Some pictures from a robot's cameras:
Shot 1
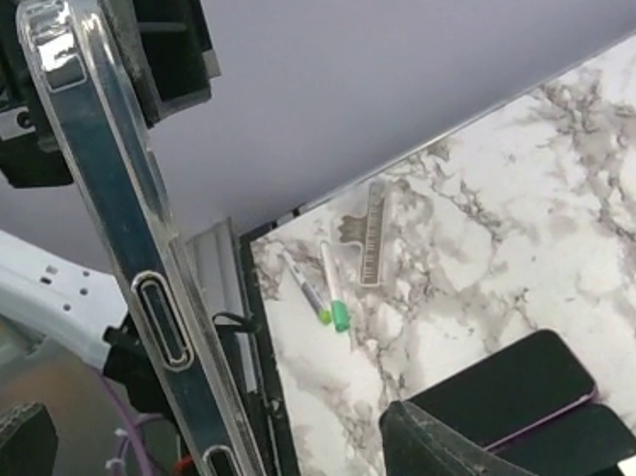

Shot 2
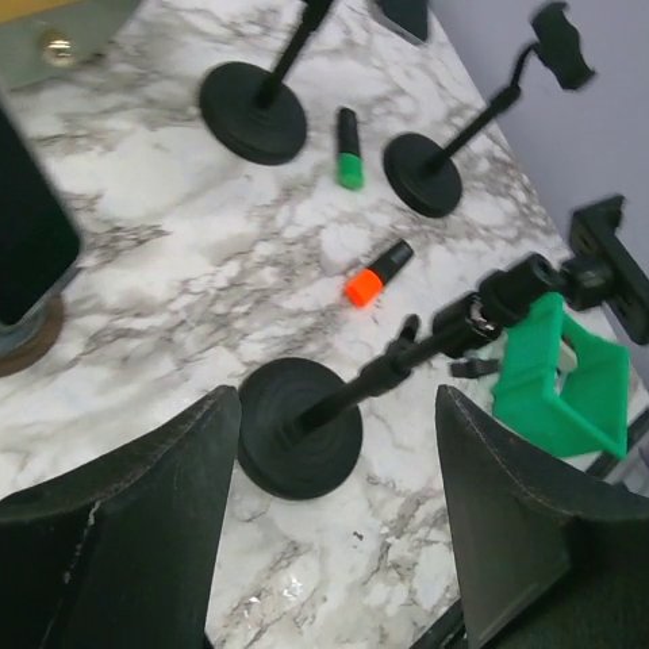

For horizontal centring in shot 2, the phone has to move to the right.
